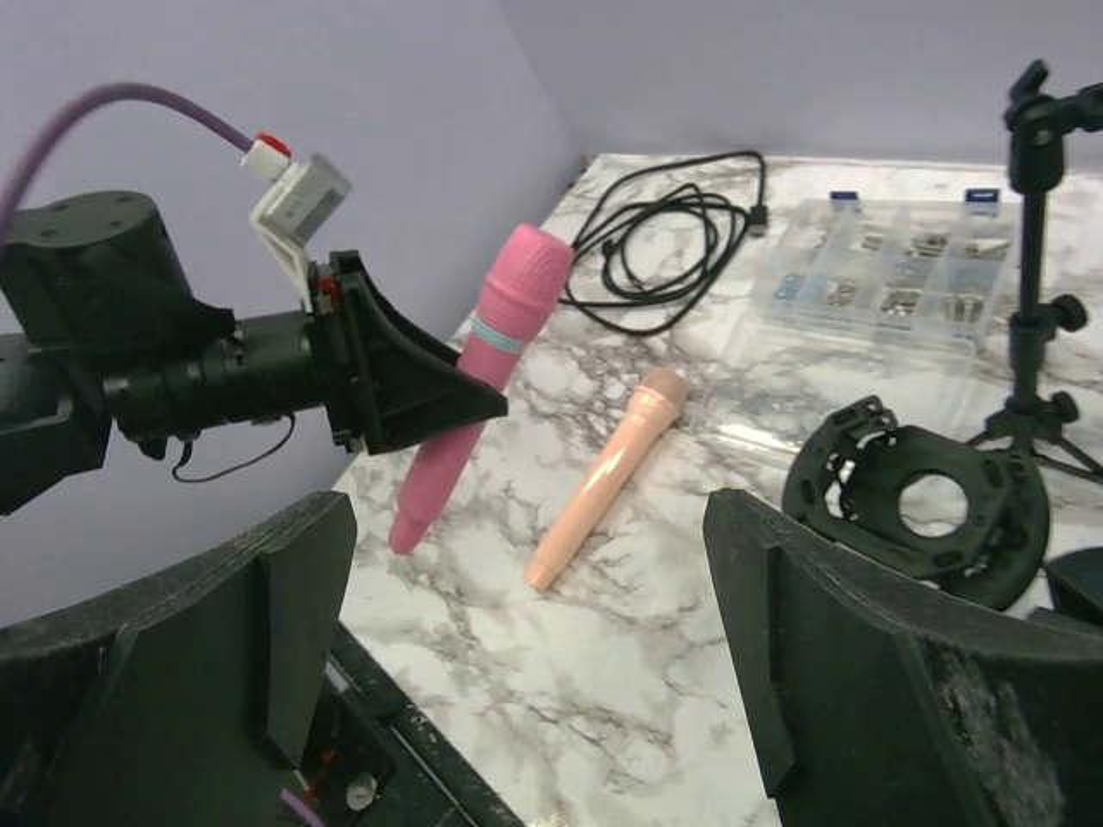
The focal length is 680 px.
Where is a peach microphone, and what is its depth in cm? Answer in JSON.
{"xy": [657, 404], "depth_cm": 61.7}
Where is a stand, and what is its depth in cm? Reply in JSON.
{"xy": [1040, 119], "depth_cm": 27.4}
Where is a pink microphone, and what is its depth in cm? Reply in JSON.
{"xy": [526, 279], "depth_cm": 38.0}
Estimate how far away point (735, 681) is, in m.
0.491
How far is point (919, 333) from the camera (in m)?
0.564
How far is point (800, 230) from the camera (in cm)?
70.4
